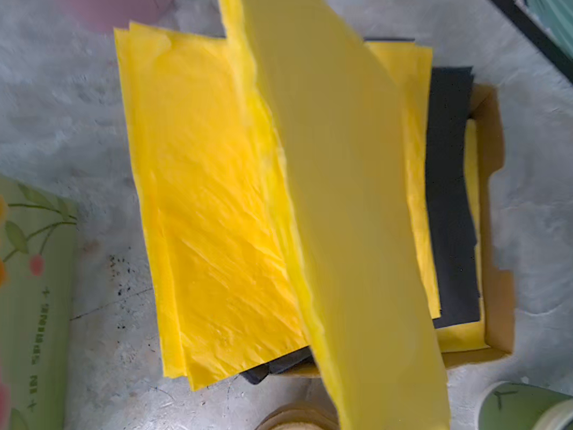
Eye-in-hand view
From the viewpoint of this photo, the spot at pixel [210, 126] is 24.5 centimetres away.
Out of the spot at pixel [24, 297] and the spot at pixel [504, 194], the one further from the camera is the spot at pixel [504, 194].
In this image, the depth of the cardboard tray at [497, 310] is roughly 26.6 centimetres.
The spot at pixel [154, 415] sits 30.7 centimetres from the camera.
